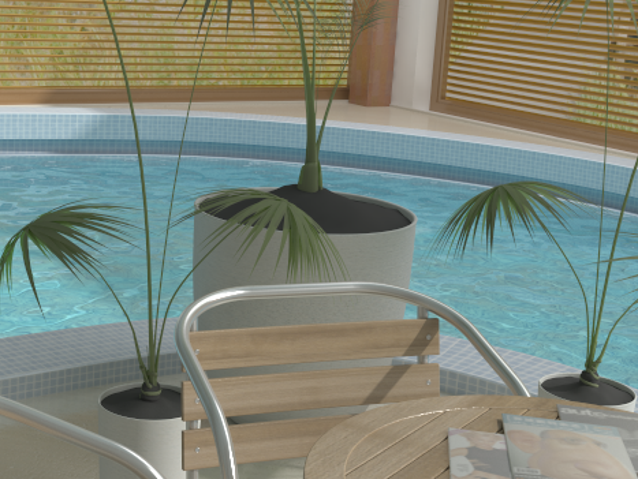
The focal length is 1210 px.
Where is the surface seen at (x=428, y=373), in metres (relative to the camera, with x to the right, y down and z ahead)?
(0.22, 0.27, 2.47)

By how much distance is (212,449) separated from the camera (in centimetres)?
229

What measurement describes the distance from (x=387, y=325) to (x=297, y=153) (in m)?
7.53

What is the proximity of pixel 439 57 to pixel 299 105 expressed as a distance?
4.72 ft

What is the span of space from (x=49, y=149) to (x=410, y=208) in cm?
301

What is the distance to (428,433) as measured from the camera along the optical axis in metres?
1.75

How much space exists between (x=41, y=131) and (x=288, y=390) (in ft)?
24.1

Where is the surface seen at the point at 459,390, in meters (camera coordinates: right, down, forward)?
(0.46, 0.49, 4.02)

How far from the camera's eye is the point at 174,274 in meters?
6.21

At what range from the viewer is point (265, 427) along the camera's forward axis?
234cm

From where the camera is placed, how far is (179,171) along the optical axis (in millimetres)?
9127

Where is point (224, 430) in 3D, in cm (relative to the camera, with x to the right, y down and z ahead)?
(-15, 31, 199)

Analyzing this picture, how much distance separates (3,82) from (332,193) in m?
14.8

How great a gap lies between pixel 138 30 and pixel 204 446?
607 inches

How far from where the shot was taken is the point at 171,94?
36.4 feet

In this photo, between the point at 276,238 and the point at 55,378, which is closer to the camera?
the point at 276,238

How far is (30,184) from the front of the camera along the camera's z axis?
821cm

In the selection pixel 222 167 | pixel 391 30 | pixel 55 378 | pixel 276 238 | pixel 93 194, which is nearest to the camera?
pixel 276 238

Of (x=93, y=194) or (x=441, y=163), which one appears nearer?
(x=93, y=194)

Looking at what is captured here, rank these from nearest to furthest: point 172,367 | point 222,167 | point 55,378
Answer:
point 55,378, point 172,367, point 222,167

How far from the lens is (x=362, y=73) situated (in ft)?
38.9

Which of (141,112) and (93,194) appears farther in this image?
(141,112)

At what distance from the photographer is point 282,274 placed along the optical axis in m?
3.31
